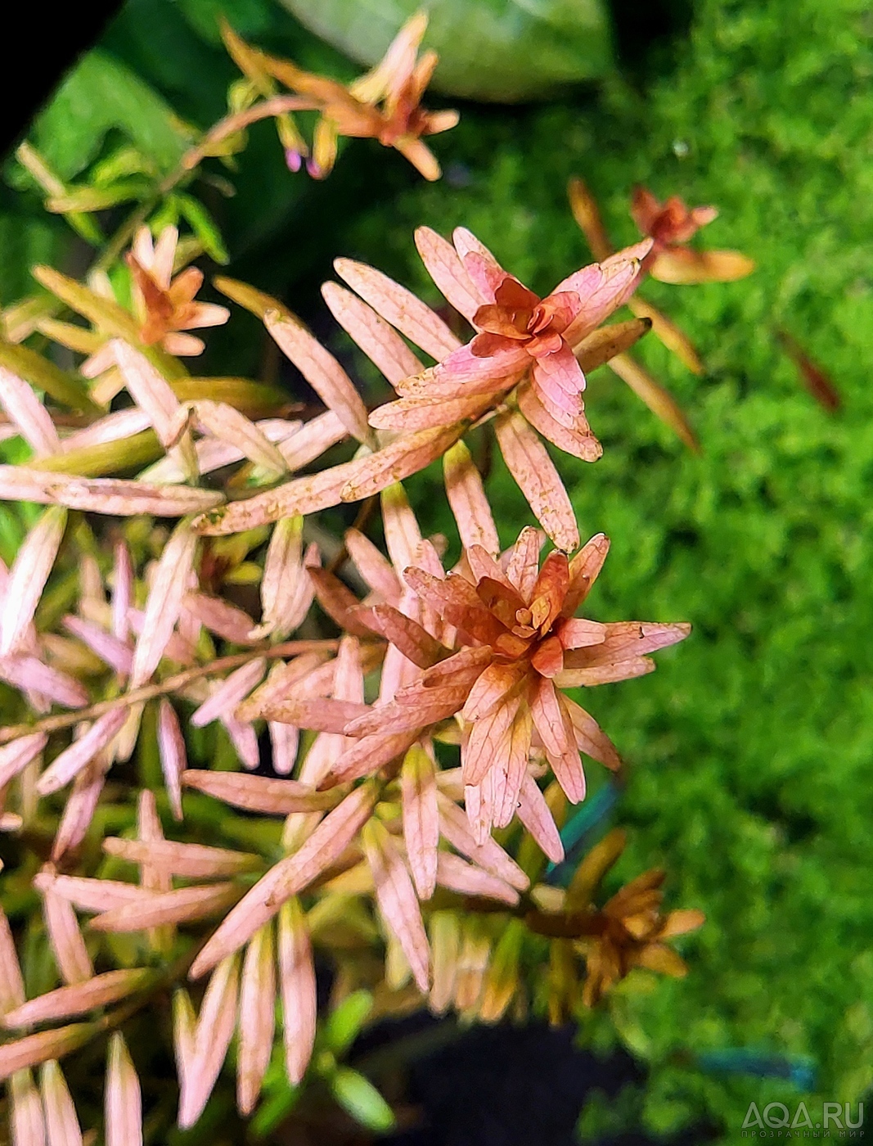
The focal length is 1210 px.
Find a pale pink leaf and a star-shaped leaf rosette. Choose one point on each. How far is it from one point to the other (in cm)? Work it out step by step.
Pale pink leaf: pixel (289, 878), depth ~ 9.1 cm
Star-shaped leaf rosette: pixel (462, 376), depth ~ 8.3 cm
Difference across the image ~ 3.9 cm
Depth difference = 9.1 - 8.3 = 0.8 cm
Total distance = sqrt(difference across the image**2 + depth difference**2) = sqrt(3.9**2 + 0.8**2) = 4.0 cm
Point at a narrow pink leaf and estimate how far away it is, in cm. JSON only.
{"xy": [297, 988], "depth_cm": 9.8}
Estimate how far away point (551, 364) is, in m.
0.082
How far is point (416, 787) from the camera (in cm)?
9.2
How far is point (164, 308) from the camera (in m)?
0.106
